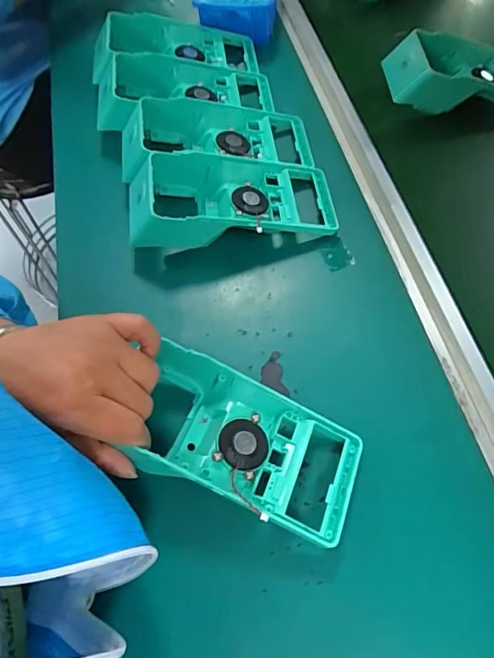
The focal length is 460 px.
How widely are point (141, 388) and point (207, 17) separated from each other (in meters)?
0.488

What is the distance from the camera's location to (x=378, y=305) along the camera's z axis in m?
0.391

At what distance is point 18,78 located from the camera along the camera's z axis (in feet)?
2.332

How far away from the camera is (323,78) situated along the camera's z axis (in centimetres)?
55.5

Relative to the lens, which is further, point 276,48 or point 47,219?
point 47,219

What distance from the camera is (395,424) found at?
1.129 feet

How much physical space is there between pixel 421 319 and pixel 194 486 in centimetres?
22.9

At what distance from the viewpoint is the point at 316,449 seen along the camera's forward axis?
0.334 metres

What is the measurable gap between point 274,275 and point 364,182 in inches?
6.01

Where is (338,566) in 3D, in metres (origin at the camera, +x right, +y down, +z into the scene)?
(0.060, 0.157, 0.301)

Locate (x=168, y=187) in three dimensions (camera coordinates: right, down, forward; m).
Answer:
(-0.075, -0.136, 0.438)

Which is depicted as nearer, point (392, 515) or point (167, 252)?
point (392, 515)

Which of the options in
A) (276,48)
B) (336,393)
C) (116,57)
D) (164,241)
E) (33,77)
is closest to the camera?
(336,393)

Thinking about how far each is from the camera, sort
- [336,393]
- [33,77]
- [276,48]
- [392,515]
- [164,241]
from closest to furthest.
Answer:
[392,515], [336,393], [164,241], [276,48], [33,77]

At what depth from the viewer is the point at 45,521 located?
0.221m

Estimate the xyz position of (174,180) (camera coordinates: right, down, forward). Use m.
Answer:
(-0.069, -0.142, 0.433)

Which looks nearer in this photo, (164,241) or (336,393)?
(336,393)

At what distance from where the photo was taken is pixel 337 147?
50.8cm

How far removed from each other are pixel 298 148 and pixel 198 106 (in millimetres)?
111

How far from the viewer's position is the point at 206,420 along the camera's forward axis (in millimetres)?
337

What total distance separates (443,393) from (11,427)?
301 mm

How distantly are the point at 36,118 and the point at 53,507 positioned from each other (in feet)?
2.459

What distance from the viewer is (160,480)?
314 mm
